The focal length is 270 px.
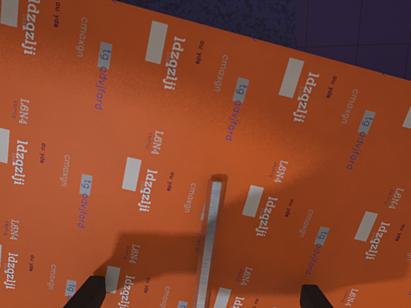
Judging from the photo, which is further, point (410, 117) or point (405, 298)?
point (405, 298)

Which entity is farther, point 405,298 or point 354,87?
point 405,298

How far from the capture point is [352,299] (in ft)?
0.431

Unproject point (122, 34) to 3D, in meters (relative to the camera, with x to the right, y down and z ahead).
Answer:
(-0.031, -0.044, 0.100)

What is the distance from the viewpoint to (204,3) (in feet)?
0.370

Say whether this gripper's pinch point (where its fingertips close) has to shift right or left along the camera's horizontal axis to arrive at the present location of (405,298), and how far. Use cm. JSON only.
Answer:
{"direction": "right", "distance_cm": 9.9}

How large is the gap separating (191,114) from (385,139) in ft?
0.266

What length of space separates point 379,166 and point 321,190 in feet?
0.085

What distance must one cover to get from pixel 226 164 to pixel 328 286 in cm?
8.0

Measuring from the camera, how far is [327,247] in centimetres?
12.4

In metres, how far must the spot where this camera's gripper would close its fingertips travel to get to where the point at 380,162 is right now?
0.097

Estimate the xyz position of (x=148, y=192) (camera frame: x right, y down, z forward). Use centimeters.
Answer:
(-2.4, 1.6, 11.5)

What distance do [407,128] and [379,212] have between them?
3.8 cm

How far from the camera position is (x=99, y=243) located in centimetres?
12.1

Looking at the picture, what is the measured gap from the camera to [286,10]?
114 millimetres

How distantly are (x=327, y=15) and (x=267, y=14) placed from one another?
1.04 inches

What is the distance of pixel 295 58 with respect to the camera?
0.338 ft

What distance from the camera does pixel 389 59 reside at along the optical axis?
121 millimetres

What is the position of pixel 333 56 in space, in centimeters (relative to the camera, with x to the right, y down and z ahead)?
(5.7, -4.4, 12.0)

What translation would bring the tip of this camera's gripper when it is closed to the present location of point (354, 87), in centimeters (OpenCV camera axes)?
(6.0, -8.9, -1.9)

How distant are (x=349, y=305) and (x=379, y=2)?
5.52 inches

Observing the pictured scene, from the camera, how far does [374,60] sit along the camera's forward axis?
0.120 m

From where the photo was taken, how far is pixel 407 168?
0.115 m
